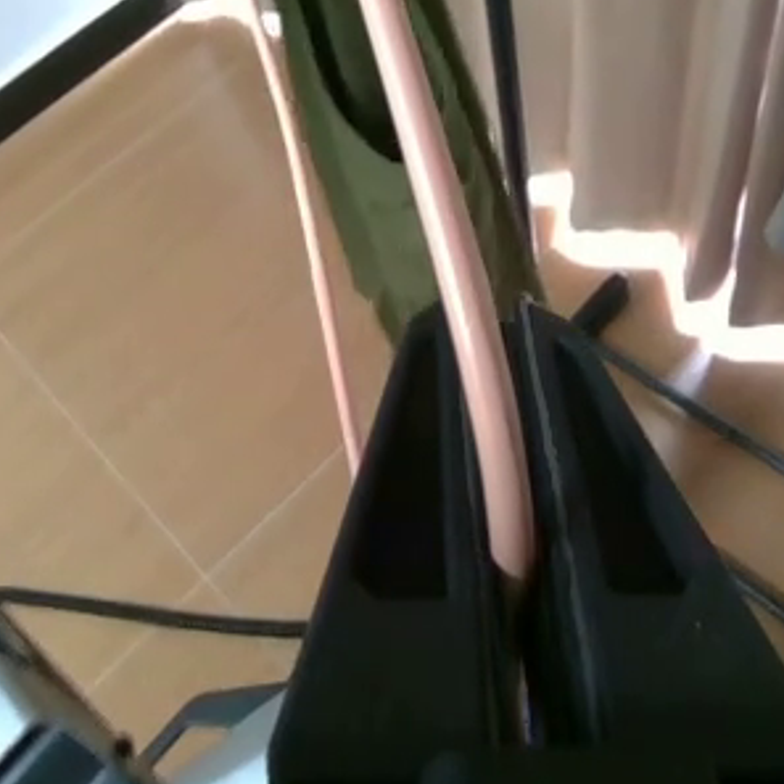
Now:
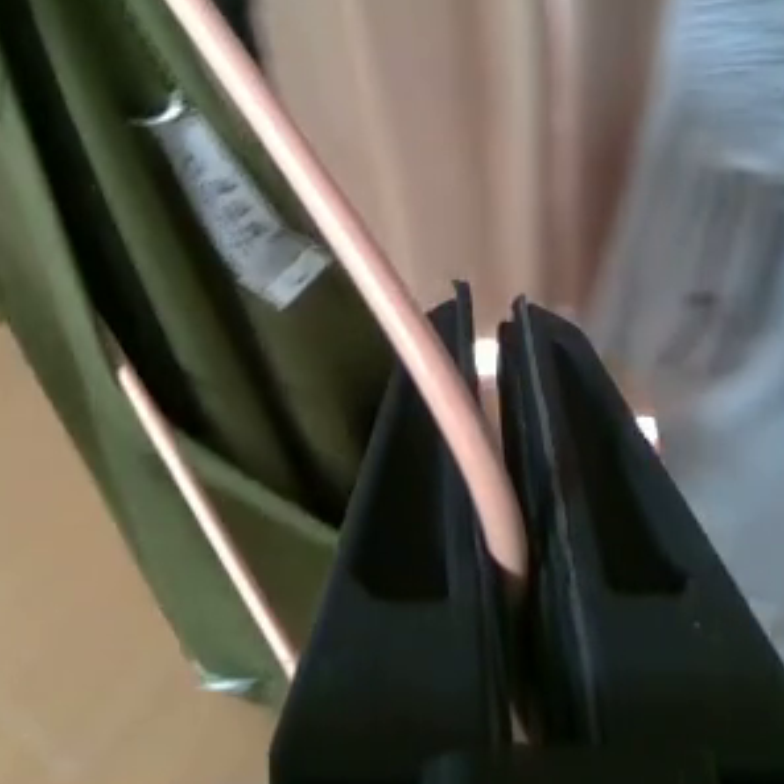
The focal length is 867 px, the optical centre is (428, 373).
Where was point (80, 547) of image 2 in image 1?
[234, 384]
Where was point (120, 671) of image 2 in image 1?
[261, 499]
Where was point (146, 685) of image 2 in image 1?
[284, 514]
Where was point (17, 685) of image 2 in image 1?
[168, 498]
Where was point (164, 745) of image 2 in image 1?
[297, 570]
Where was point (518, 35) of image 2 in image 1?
out of view
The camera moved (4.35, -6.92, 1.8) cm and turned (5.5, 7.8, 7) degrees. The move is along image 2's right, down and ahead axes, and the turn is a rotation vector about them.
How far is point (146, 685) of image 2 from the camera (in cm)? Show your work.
In image 1: (284, 514)
Lens distortion: small
Without the rotation = (284, 514) rotated by (-5.5, -7.8, -7) degrees = (180, 632)
Shift in y = 632 - 685 = -53 px
Pixels from centre = 632 - 373 = 259 px
Depth = (focal length × move down - pixels from centre × move ahead) / shift = (867 × (-6.92) - 259 × 1.8) / (-53) = (-5999.64 - 466.2) / (-53) = -6465.84 / (-53) = 122.0 cm
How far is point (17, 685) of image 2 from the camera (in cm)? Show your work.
In image 1: (168, 498)
Lens distortion: small
Without the rotation = (168, 498) rotated by (-5.5, -7.8, -7) degrees = (50, 634)
Shift in y = 634 - 685 = -51 px
Pixels from centre = 634 - 373 = 261 px
Depth = (focal length × move down - pixels from centre × move ahead) / shift = (867 × (-6.92) - 261 × 1.8) / (-51) = (-5999.64 - 469.8) / (-51) = -6469.44 / (-51) = 126.9 cm
